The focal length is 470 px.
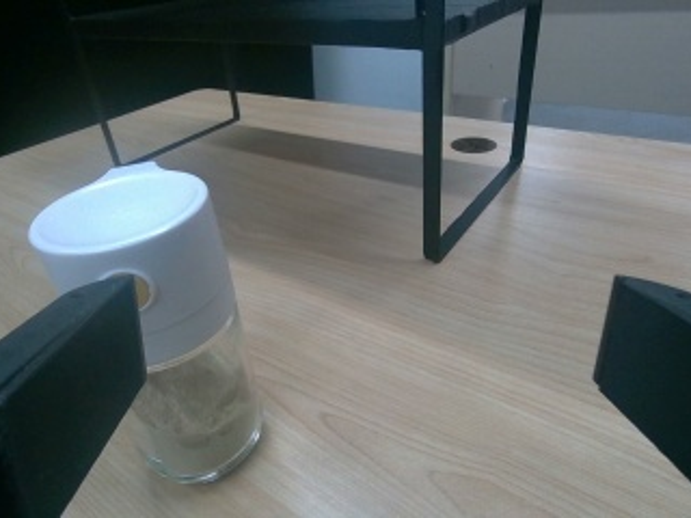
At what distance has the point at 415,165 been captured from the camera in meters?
0.59

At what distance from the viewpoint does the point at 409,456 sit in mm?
250

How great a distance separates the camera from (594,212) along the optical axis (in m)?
0.46

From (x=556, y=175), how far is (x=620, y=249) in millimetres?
161

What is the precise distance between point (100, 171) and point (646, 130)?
1.74 meters

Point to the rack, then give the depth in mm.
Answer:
[430, 130], 327 mm

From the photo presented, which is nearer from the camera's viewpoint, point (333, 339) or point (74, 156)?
point (333, 339)

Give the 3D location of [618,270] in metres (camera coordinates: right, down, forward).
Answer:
(0.216, 0.009, 0.378)

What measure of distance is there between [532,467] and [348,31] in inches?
11.72

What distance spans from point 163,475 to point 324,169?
43.6 centimetres

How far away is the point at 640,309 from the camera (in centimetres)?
8.3

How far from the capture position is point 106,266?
0.16 meters

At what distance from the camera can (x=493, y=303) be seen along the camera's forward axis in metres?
0.35

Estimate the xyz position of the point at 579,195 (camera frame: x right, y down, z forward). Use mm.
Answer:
(242, -66, 493)

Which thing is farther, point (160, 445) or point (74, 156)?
point (74, 156)

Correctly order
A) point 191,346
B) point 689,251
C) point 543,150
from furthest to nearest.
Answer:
point 543,150 → point 689,251 → point 191,346

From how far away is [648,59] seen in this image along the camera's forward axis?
54.34 inches

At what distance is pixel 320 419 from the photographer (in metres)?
0.27
